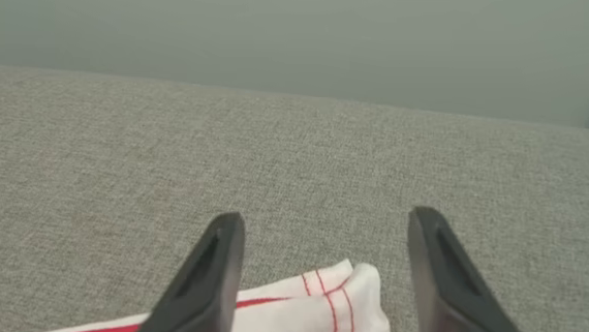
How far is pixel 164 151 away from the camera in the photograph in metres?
0.24

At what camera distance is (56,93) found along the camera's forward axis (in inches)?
11.41

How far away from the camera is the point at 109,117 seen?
0.873 ft

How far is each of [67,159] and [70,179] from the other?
1.6 cm

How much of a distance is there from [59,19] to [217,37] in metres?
0.16

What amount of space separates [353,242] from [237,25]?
0.33 metres

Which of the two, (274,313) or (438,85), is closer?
(274,313)

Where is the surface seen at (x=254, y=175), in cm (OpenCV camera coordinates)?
(-1.7, 0.4, 22.1)

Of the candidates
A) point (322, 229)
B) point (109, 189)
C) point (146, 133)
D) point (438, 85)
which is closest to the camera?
point (322, 229)

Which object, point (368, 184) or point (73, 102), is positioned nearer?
point (368, 184)

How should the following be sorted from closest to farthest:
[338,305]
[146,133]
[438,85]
[338,305]
[146,133]
[438,85]

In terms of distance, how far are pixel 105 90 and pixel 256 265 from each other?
0.16m

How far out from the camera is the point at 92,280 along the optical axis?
0.18 metres

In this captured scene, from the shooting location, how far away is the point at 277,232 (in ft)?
0.63

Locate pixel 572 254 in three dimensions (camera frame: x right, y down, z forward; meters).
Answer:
(0.099, 0.032, 0.175)

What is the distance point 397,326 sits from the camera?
15.9 centimetres

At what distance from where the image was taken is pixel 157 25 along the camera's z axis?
0.47 meters

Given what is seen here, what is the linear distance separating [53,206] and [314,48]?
0.966 ft

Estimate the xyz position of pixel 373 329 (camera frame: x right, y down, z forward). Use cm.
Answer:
(2.5, 5.2, 15.8)

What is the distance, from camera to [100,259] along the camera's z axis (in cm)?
19.0

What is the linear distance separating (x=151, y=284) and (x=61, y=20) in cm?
40.4

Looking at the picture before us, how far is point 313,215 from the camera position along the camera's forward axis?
0.20 meters

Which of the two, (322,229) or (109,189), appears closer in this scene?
(322,229)
